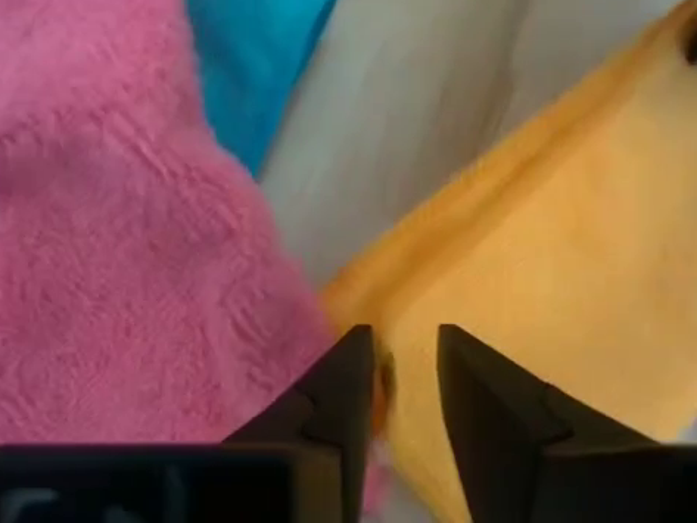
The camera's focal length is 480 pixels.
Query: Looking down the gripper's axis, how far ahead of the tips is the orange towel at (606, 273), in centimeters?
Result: roughly 4.3 centimeters
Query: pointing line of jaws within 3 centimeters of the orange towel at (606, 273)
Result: nope
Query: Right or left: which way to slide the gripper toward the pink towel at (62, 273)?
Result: left
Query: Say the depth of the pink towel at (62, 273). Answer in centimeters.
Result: roughly 10.2 centimeters
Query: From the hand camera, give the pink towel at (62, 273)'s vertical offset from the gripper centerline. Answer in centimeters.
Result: up by 1.7 centimeters
